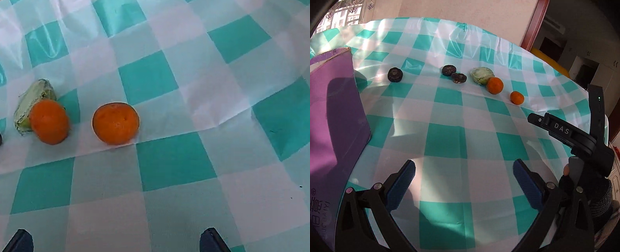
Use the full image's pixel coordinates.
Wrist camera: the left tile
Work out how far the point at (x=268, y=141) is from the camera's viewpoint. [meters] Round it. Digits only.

0.19

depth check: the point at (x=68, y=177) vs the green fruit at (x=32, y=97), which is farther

green fruit at (x=32, y=97)

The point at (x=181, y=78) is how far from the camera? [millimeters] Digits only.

250

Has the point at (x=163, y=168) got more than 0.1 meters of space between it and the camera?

yes

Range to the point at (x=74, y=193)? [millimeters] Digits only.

173

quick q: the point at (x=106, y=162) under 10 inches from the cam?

yes

